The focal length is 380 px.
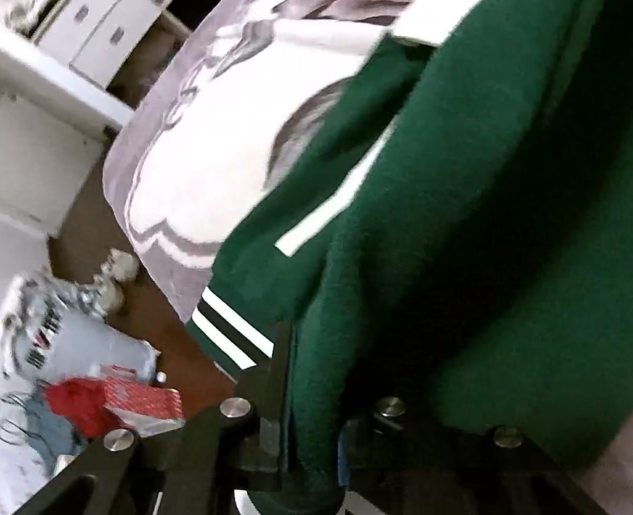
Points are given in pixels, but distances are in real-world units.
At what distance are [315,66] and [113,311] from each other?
121.8cm

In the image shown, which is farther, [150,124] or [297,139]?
[150,124]

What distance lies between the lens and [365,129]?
302 mm

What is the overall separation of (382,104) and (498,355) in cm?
23.7

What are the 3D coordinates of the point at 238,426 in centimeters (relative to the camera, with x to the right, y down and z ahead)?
(-1.5, 3.5, 7.2)

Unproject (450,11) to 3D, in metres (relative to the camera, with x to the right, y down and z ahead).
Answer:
(0.120, -0.213, 0.272)

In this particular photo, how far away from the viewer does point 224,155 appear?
1.426ft

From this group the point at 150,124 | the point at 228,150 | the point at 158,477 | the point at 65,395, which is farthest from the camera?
the point at 65,395

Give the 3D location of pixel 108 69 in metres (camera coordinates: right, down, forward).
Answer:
(-0.823, -0.730, 1.221)

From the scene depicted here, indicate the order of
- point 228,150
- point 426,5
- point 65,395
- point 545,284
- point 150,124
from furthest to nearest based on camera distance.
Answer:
point 65,395, point 150,124, point 228,150, point 426,5, point 545,284

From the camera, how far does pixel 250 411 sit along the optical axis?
75 mm

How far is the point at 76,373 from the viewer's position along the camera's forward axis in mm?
915

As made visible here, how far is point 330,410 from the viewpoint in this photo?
0.079 m

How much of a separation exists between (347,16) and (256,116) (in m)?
0.174

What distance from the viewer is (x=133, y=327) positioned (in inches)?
47.89

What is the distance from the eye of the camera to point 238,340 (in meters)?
0.284

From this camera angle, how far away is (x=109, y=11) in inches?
42.94

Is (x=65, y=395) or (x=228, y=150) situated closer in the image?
(x=228, y=150)

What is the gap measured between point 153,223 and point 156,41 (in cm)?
122.0

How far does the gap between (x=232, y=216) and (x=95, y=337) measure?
0.868 m

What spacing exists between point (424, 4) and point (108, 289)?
4.317 ft

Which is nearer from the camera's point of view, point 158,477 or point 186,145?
point 158,477

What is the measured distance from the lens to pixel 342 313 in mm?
83
